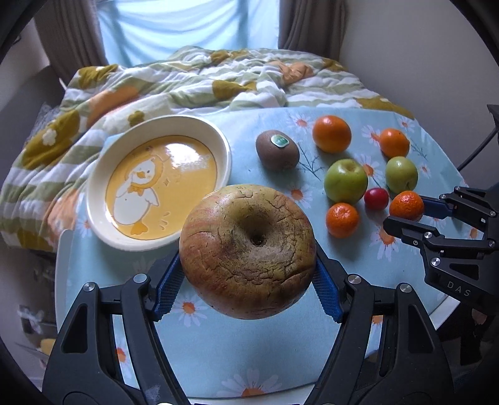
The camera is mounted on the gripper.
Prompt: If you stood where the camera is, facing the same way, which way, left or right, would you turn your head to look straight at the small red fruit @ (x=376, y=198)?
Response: right

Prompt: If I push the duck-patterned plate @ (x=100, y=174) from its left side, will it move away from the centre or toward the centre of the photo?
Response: toward the centre

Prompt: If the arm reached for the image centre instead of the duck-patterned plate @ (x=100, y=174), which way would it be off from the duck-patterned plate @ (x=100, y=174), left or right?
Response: right

